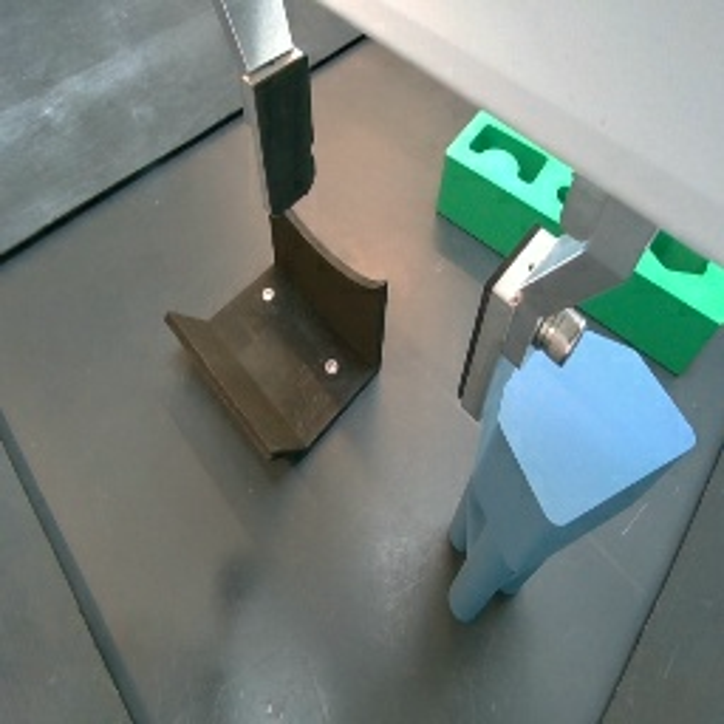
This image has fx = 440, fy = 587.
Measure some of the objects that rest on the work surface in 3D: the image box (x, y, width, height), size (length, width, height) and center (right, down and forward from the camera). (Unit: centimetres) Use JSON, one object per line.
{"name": "blue plastic object", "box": [450, 331, 246, 291], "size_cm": [6.2, 4.7, 15.0], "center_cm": [7.7, 5.8, 21.7]}
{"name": "black curved bracket", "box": [167, 212, 220, 246], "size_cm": [11.7, 10.5, 6.1], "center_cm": [-6.3, -1.5, 31.7]}

